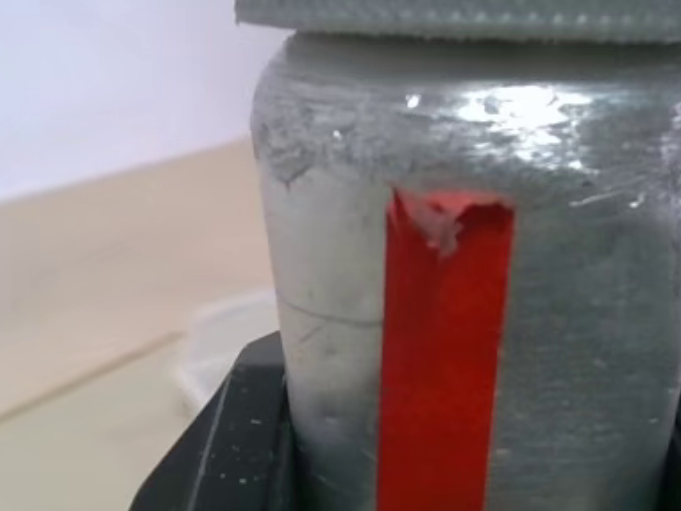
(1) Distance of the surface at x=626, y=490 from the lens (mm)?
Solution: 63
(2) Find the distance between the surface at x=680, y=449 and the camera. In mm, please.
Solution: 65
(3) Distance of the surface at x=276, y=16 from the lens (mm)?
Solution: 63
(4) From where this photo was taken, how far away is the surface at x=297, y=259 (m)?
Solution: 0.064
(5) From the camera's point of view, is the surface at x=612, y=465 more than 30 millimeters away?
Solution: yes
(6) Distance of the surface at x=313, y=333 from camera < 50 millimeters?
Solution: no
